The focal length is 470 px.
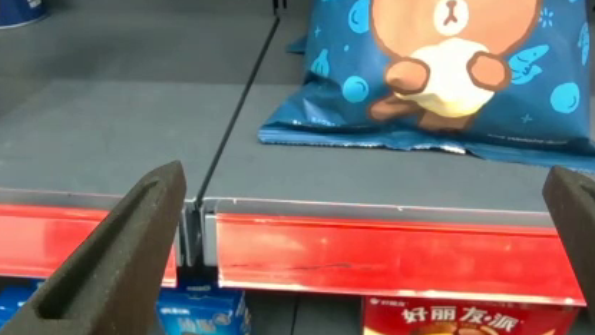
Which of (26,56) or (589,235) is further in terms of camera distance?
(26,56)

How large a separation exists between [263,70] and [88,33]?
0.186 metres

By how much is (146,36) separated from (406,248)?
12.91 inches

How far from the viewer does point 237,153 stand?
292 mm

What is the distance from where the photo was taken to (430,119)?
0.274 meters

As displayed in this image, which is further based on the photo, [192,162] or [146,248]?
[192,162]

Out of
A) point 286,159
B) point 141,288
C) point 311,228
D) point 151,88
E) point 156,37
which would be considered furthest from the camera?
point 156,37

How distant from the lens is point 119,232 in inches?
3.84

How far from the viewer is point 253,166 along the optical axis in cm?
28.2

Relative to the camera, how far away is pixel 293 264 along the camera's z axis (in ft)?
0.815

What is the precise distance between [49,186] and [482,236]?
0.238 m

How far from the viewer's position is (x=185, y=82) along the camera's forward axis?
373 mm

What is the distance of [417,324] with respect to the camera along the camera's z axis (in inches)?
22.79

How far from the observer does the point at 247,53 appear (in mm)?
412

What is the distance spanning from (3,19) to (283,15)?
0.261 metres

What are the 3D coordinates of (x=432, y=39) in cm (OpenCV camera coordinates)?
(7.2, -6.8, 24.7)

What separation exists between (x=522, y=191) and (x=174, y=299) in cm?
40.6

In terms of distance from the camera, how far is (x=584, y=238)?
0.099m

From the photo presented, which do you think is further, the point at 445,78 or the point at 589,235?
the point at 445,78

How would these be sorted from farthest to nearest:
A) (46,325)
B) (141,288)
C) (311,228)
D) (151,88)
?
(151,88) → (311,228) → (141,288) → (46,325)

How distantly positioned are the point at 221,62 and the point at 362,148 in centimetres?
16.6

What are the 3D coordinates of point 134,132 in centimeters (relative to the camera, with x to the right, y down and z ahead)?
(-10.6, -2.3, 31.7)

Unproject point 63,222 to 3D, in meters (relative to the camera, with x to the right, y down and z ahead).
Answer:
(-0.125, 0.030, 0.262)
